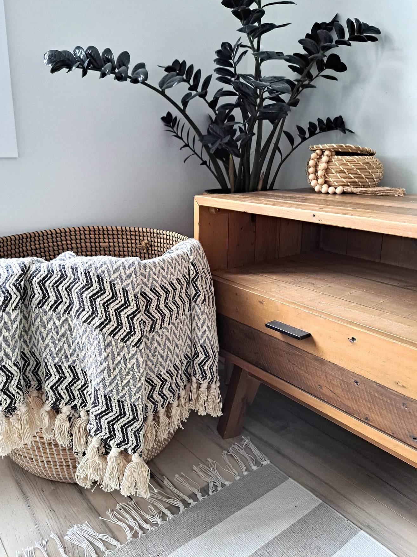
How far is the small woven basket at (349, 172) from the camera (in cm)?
113.2
